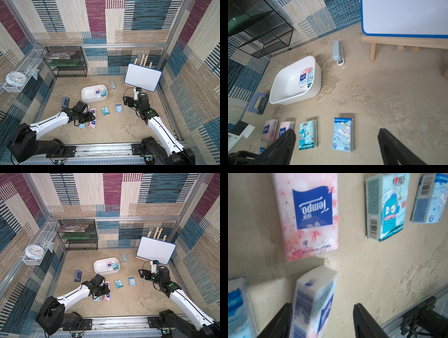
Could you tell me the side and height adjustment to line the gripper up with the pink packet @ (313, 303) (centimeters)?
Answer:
Left: 0.9 cm / up: 0.5 cm.
